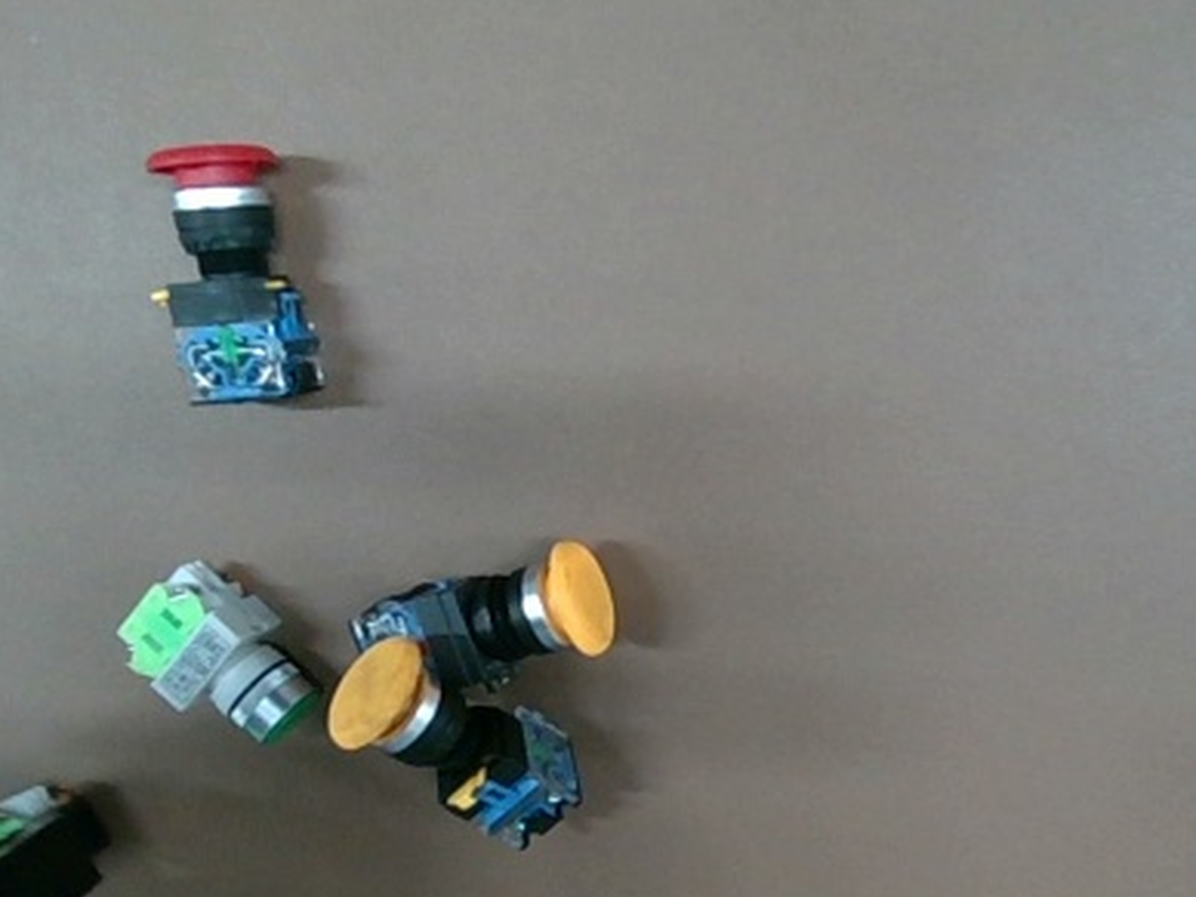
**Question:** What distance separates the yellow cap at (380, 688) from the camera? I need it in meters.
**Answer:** 0.357 m.

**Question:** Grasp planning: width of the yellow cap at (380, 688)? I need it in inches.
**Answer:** 1.5 in.

